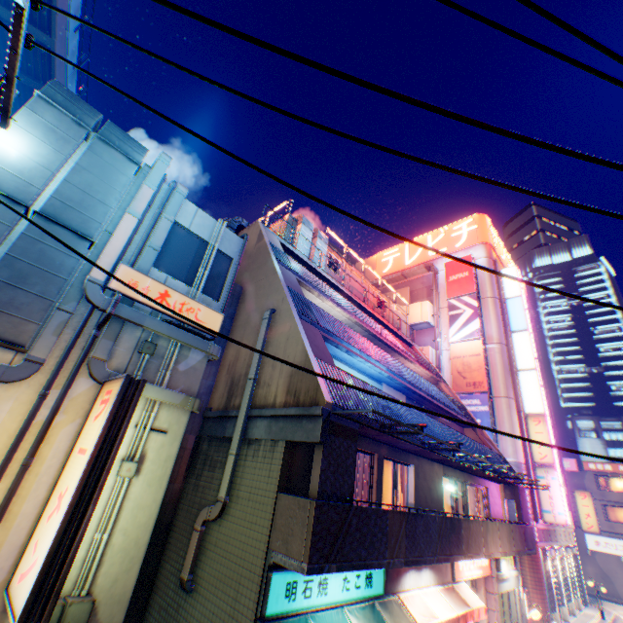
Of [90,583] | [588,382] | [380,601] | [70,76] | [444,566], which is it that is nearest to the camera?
[90,583]

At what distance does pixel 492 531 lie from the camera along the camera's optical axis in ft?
41.9

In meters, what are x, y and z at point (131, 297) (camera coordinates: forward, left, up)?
(7.18, 4.14, 0.33)

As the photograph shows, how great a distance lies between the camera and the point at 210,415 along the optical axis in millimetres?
10305

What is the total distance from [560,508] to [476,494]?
8.80m

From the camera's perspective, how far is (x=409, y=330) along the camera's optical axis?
1242 inches

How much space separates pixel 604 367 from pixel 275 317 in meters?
78.6

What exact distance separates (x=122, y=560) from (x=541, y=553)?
27.2 metres

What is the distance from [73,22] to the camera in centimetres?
1756

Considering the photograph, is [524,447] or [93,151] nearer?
[93,151]

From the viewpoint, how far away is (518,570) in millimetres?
16203

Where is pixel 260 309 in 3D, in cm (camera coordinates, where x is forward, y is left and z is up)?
(1143, 188, 9)

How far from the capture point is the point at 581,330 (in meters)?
66.5

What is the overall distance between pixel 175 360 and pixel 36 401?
2665 mm

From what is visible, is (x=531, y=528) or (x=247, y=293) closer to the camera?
(x=247, y=293)

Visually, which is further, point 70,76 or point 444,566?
point 70,76

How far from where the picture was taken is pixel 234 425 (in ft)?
30.5

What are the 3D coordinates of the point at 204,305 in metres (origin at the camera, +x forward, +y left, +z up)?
(8.50, 2.91, 0.17)

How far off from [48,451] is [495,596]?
1831 cm

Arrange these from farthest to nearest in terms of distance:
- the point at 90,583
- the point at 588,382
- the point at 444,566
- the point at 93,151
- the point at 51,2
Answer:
the point at 588,382 > the point at 51,2 > the point at 444,566 > the point at 93,151 > the point at 90,583

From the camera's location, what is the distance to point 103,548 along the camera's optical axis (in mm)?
5965

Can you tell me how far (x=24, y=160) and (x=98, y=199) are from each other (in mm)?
1311

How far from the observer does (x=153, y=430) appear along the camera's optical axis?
7156 mm
